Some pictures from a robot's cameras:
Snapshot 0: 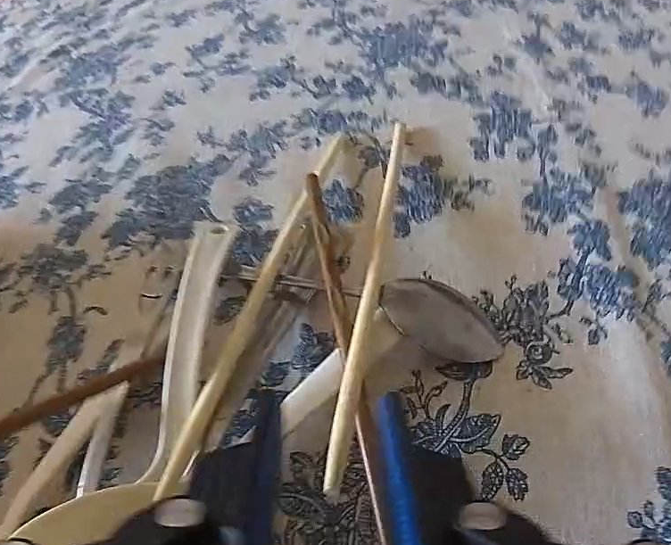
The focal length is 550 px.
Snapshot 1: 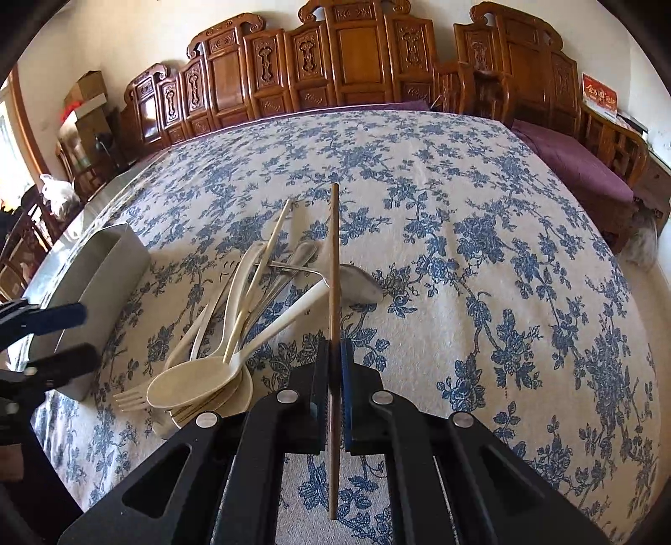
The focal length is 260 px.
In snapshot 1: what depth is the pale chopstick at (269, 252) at 21.6cm from the camera.
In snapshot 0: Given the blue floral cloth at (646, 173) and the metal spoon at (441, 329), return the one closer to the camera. The metal spoon, I think.
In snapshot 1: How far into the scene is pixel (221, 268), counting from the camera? Close to 22.3cm.
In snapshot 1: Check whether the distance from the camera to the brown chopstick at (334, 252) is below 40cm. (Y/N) Y
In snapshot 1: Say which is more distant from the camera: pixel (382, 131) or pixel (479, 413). Pixel (382, 131) is the farther one.
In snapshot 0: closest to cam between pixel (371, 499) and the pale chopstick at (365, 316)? Looks like pixel (371, 499).
